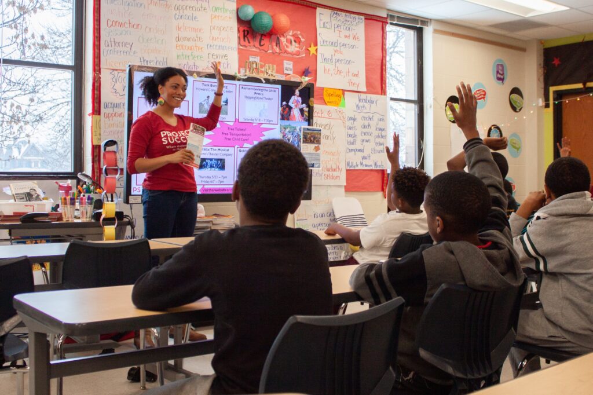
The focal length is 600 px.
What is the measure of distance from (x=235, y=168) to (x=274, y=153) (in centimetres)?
352

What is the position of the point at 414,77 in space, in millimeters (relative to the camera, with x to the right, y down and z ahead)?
(1320, -1333, 6719)

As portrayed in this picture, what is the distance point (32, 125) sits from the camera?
442 centimetres

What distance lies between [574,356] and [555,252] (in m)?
0.35

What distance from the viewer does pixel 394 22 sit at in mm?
6402

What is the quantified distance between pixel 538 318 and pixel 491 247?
0.53 meters

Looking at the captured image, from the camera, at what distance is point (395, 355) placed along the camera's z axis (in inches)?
56.2

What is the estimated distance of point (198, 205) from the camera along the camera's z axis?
470 cm

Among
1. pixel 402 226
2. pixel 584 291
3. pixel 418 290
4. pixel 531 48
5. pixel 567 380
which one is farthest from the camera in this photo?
pixel 531 48

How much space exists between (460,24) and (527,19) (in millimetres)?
709

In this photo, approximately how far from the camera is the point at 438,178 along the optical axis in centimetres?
176

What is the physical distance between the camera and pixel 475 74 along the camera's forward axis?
7.07m

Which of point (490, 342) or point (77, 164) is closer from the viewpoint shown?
point (490, 342)

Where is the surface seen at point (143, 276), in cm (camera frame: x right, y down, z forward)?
(-36, 19, 142)

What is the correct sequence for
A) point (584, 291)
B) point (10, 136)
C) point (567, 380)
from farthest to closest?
point (10, 136)
point (584, 291)
point (567, 380)

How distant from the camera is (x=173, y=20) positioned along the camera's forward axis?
480 cm

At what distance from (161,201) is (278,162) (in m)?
2.24

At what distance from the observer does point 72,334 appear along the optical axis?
127cm

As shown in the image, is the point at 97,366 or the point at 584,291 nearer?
the point at 97,366

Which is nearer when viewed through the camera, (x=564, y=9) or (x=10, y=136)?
(x=10, y=136)

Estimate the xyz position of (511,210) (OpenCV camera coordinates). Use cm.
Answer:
(155, 9, 436)

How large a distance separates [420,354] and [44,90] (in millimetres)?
3776

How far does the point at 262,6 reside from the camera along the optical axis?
5.34m
